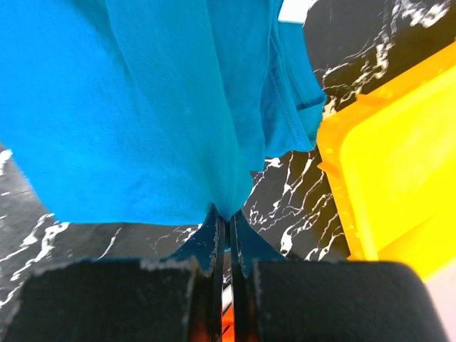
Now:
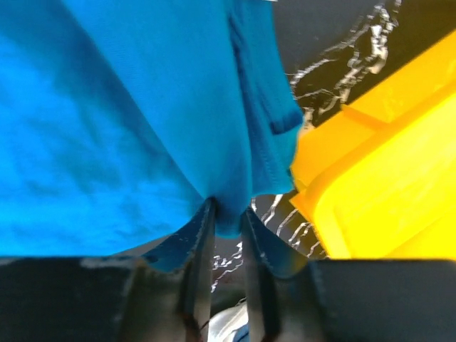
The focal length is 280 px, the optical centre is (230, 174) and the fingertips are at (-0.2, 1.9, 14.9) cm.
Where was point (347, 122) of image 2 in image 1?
[361, 106]
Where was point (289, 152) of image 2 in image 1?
[313, 124]
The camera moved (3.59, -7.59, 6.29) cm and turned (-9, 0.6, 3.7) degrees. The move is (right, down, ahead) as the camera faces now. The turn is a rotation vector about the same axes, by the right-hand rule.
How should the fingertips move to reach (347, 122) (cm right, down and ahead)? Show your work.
Same point in image 1: (361, 106)
Lens distortion: small
Without the rotation = (361, 106) rotated by (9, -0.6, -3.7) degrees = (358, 49)
Parallax in y = 49 − 122 = -73 px
Pixels from centre = 49 − 174 = -125 px
Depth = (focal length × move down − pixels from centre × move ahead) ÷ parallax = (280 × (-7.59) − (-125) × 6.29) ÷ (-73) = (-2125.2 − (-786.25)) ÷ (-73) = -1338.95 ÷ (-73) = 18.3 cm
Right of the camera = (x − centre x) × depth ÷ focal length = (347 − 230) × 18.3 ÷ 280 = 7.6 cm
Down from the camera = (y − centre y) × depth ÷ focal length = (122 − 174) × 18.3 ÷ 280 = -3.4 cm
From the fingertips = (right, down, depth) − fingertips = (7.6, -3.4, 18.3) − (-0.2, 1.9, 14.9) = (7.8, -5.3, 3.4) cm
Would the fingertips close on that exact spot? no
